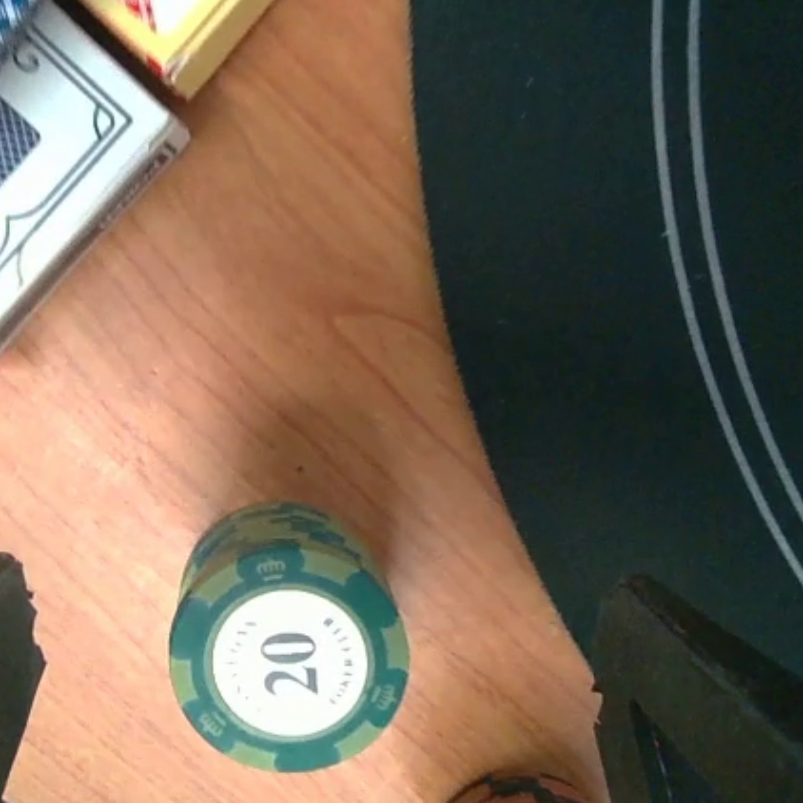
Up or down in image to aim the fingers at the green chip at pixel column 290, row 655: Down.
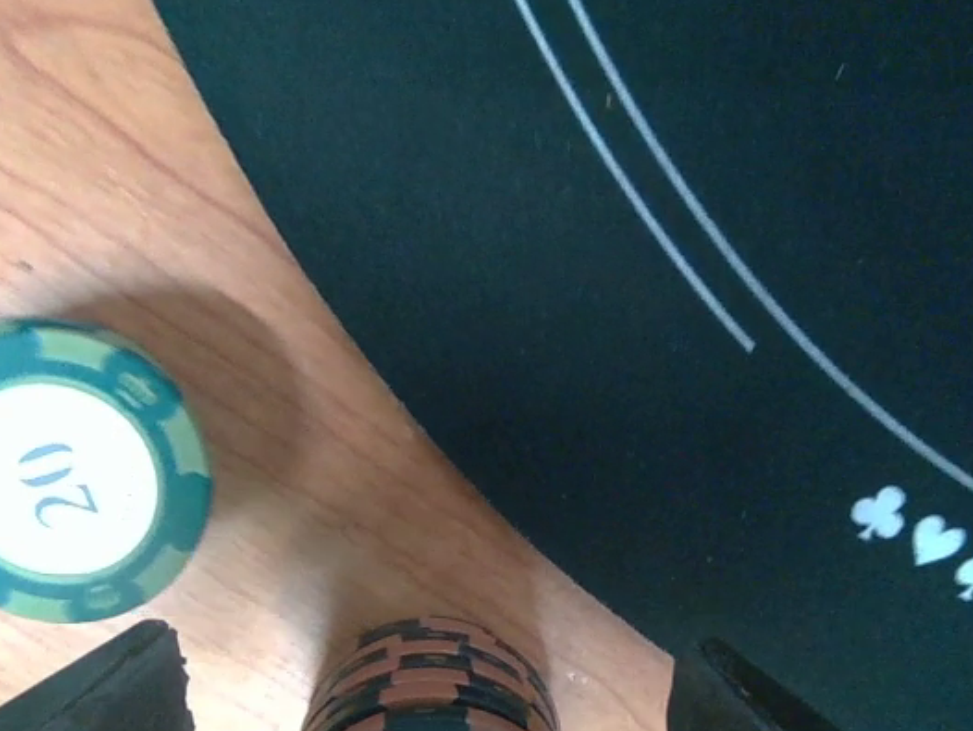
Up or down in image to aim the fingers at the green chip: Up.
